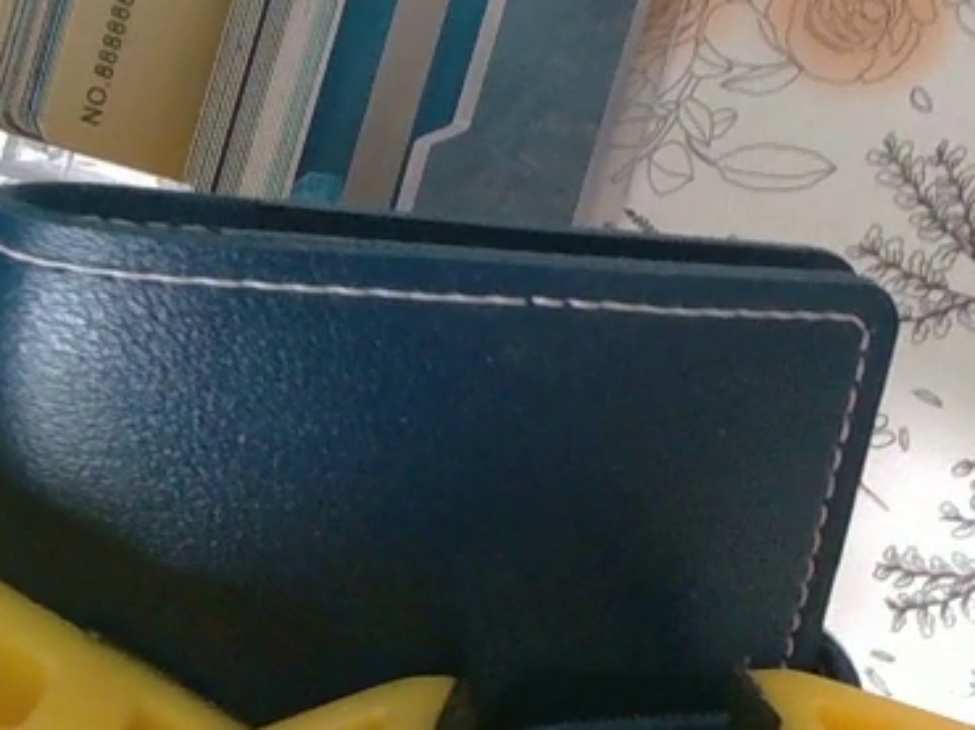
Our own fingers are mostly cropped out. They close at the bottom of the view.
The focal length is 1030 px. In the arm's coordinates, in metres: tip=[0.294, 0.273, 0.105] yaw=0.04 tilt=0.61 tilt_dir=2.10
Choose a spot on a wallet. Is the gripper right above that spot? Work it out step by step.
Wallet: at (306, 454)
Going straight down, the gripper lands at: (600, 720)
Error right in the picture ~ -0.017 m
Error up in the picture ~ 0.026 m
Picture right, in the arm's axes = (cos(yaw), sin(yaw)) = (cos(0.04), sin(0.04)) = (0.999, 0.040)
Picture up, in the arm's axes = (-sin(yaw), cos(yaw)) = (-0.040, 0.999)
Move = error right * picture right + error up * picture up = -0.017 * (0.999, 0.040) + 0.026 * (-0.040, 0.999) = (-0.018, 0.025) m
Target = tip + move = (0.294, 0.273) + (-0.018, 0.025) = (0.276, 0.298) m
Distance to move = sqrt((-0.018)**2 + 0.025**2) = 0.031 m
Lined up (within 0.02 m)? 0.031 >= 0.02, so no
